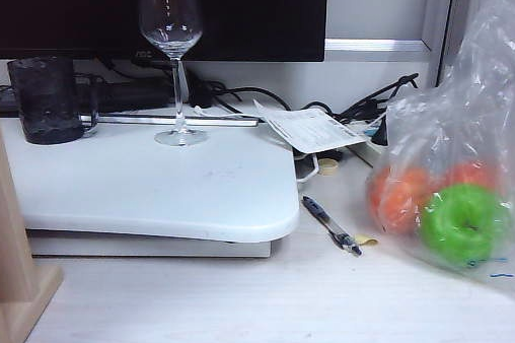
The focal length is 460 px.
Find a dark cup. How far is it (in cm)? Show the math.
Pixel: (43, 82)
Opposite edges: (44, 57), (64, 141)
Apparent size = √((64 − 44)² + (141 − 57)²) = 86 px
Actual size ≈ 10.6 cm
Depth = focal length × actual size ÷ apparent size = 460 × 10.6 ÷ 86 = 56.7 cm
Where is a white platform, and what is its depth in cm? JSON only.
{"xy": [228, 187], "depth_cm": 49.9}
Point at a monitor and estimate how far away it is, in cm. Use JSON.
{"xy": [260, 16], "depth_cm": 67.8}
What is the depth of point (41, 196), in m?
0.475
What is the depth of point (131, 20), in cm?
68.7
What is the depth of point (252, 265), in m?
0.467
